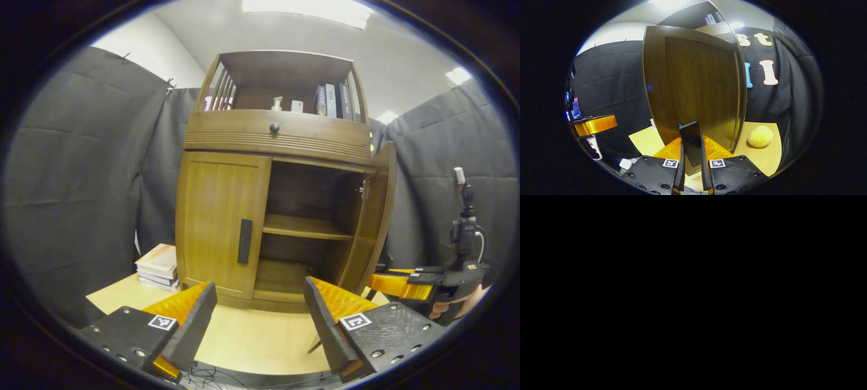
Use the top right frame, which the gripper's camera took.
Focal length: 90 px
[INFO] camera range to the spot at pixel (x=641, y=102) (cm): 126.7
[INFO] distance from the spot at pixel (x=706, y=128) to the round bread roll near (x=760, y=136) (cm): 41.1
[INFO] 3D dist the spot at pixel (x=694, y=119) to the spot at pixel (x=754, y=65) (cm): 92.4
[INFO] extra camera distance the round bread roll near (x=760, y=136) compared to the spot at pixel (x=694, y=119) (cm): 17.2
